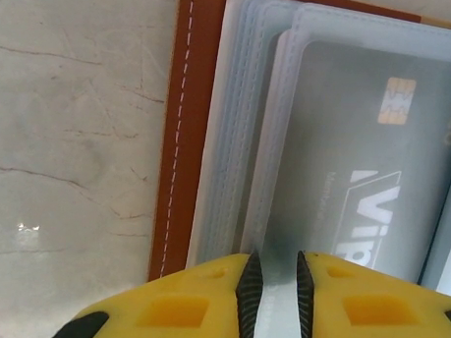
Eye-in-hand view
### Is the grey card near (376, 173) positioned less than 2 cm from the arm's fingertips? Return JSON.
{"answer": false}

